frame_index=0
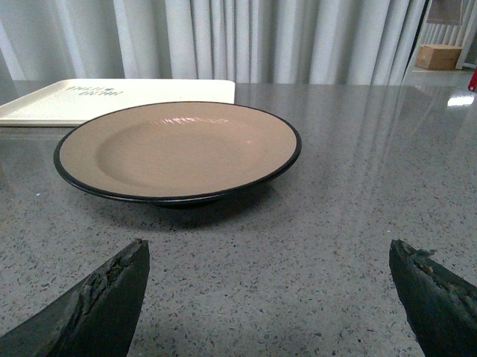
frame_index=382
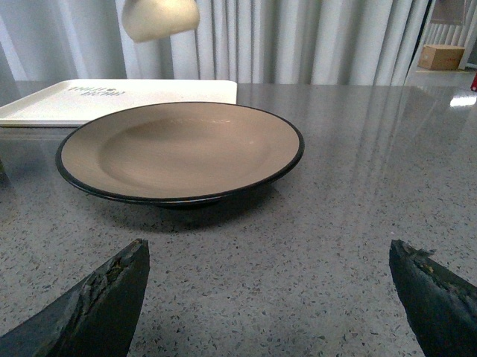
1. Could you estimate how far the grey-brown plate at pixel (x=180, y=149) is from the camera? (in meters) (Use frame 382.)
0.324
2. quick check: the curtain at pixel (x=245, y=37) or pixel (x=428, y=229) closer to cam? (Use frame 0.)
pixel (x=428, y=229)
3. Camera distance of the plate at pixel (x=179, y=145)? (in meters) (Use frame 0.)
0.331
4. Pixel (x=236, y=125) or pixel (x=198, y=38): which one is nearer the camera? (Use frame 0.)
pixel (x=236, y=125)
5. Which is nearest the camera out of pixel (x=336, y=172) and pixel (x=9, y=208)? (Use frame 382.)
pixel (x=9, y=208)
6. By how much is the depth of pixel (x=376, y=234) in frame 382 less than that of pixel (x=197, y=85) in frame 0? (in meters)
0.414
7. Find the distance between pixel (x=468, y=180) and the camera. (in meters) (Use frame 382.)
0.314
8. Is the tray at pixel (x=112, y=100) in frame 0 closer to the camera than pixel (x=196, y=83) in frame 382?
yes
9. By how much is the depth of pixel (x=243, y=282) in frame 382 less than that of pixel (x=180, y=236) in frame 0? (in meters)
0.040
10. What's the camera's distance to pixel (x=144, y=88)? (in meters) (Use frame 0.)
0.631
